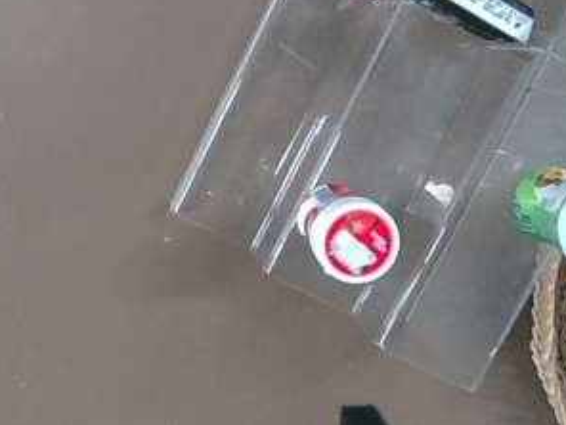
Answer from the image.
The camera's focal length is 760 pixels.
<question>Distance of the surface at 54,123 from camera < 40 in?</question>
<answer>yes</answer>
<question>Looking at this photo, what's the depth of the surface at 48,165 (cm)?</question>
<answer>60.4 cm</answer>
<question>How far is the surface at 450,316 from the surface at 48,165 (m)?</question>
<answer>0.327 m</answer>
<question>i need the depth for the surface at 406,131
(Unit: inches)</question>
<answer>24.8 in</answer>
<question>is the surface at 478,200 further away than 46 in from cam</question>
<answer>no</answer>
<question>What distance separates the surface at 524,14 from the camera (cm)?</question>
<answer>51.0 cm</answer>
